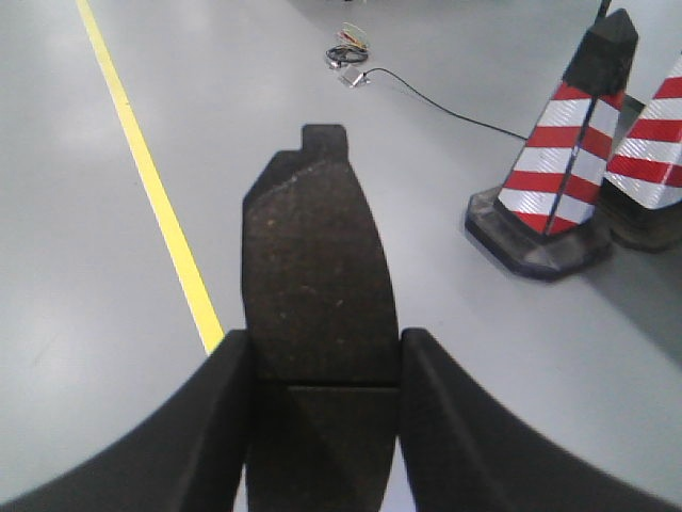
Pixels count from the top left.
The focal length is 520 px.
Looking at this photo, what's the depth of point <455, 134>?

Approx. 2.02 m.

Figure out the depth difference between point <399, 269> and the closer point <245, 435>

Approx. 1.38 m.

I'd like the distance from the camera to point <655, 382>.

Approx. 1.26 m.

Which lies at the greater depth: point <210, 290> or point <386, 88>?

Point <386, 88>.

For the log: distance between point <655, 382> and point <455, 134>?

Approx. 1.09 m.

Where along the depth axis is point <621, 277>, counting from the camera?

Approx. 1.51 m.

